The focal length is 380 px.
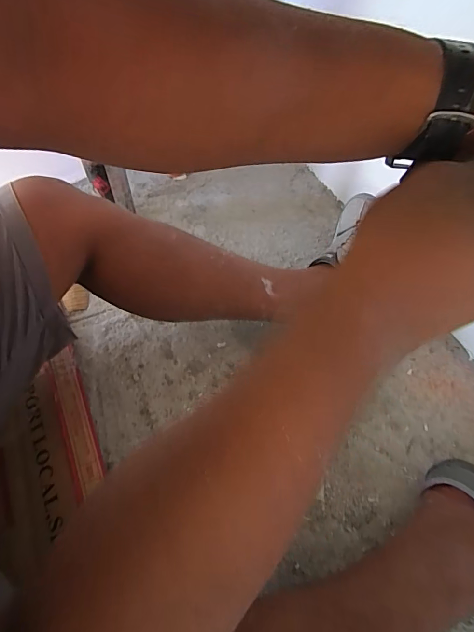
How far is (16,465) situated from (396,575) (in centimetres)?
45.1

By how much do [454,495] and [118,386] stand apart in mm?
438

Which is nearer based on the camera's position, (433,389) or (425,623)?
(425,623)

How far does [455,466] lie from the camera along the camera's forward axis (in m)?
0.43

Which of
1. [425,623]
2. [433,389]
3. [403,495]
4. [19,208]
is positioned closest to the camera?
[425,623]

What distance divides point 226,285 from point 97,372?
24.1cm

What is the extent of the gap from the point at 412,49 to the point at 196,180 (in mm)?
625

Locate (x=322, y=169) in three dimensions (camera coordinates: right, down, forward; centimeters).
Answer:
(16.9, -29.8, 78.2)

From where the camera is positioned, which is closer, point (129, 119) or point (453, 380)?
point (129, 119)

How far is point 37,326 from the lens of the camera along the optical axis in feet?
1.43

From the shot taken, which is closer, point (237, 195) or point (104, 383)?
point (104, 383)

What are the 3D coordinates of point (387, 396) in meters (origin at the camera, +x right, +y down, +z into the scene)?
(0.207, 0.112, 0.534)

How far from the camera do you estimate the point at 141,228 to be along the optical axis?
473 millimetres

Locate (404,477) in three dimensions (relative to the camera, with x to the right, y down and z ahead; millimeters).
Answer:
(203, 199, 470)

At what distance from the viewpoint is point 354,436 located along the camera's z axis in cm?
50.4

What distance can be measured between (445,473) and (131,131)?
1.498ft

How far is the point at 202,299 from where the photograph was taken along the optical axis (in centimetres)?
48.2

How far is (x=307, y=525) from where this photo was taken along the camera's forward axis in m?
0.45

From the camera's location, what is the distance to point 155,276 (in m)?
0.47

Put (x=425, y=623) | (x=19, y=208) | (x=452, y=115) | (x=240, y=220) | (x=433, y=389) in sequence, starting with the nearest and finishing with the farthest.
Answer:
(x=452, y=115), (x=425, y=623), (x=19, y=208), (x=433, y=389), (x=240, y=220)

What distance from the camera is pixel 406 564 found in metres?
0.36

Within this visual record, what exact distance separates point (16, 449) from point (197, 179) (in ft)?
1.91

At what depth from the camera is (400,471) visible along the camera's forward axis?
0.47m
